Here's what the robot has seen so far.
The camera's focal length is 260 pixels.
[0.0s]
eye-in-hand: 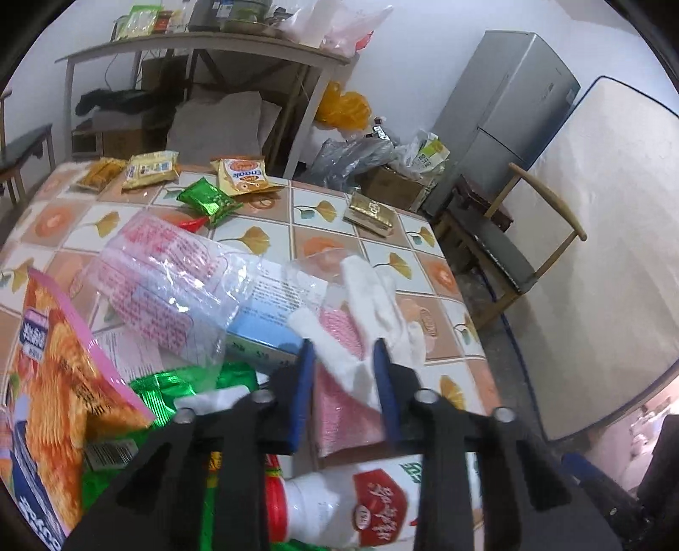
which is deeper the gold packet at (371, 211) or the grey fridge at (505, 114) The grey fridge is farther.
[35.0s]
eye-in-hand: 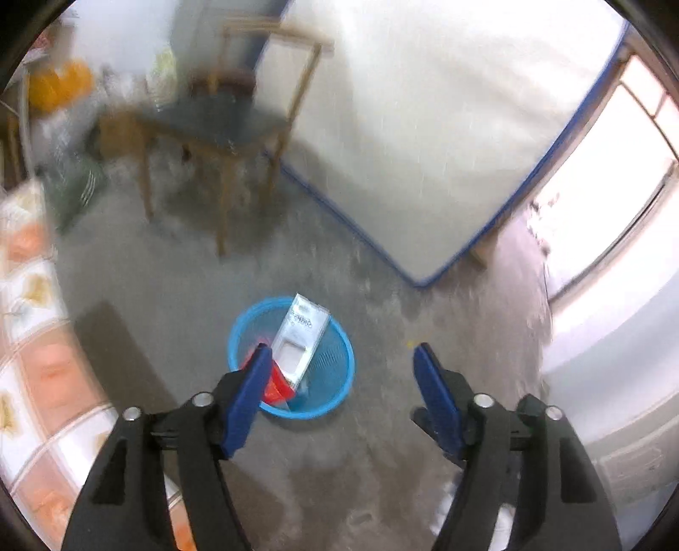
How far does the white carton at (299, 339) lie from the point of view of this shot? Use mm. The white carton at (299, 339) sits about 502 millimetres away.
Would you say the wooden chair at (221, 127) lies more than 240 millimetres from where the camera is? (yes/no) yes
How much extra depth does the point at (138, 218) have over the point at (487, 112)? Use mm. 105 millimetres, approximately.
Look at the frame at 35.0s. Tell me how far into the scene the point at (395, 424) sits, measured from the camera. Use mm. That's 706 millimetres.
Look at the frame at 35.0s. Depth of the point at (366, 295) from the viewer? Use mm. It's 962 millimetres away.
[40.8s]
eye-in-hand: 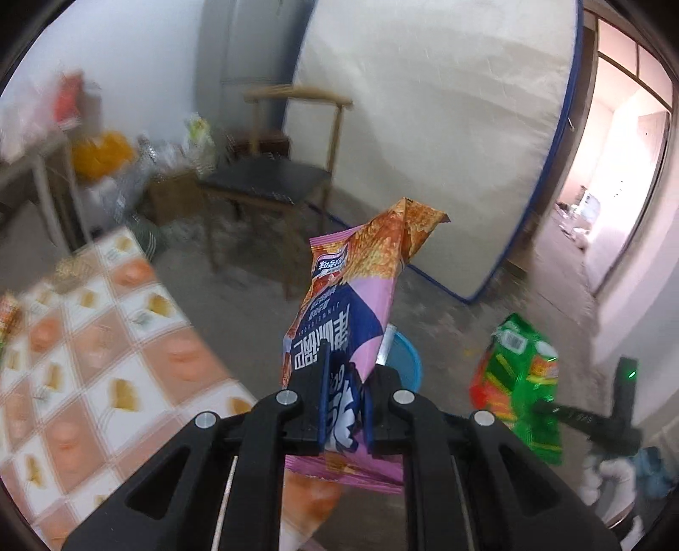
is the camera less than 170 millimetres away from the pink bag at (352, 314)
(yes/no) yes
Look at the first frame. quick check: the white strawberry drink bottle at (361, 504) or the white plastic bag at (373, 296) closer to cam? I'd say the white strawberry drink bottle.
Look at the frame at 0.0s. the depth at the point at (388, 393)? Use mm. That's 85 millimetres.
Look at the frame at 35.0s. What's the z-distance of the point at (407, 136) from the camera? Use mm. About 828 millimetres.
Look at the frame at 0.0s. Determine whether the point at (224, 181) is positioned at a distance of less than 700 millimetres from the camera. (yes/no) yes
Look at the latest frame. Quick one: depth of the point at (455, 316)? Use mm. About 1029 millimetres from the camera.
